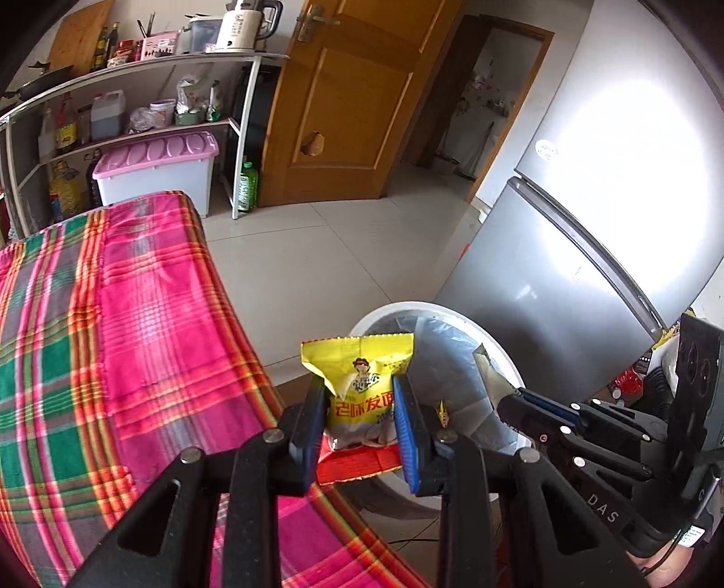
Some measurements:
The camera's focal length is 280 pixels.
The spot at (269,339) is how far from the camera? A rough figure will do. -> 79cm.
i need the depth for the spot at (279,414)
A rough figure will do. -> 16cm.
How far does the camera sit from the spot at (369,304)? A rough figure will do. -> 101cm.
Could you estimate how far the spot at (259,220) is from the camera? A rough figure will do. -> 114cm.
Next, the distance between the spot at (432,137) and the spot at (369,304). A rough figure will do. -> 237cm.
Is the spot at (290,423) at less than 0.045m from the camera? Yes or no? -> No.
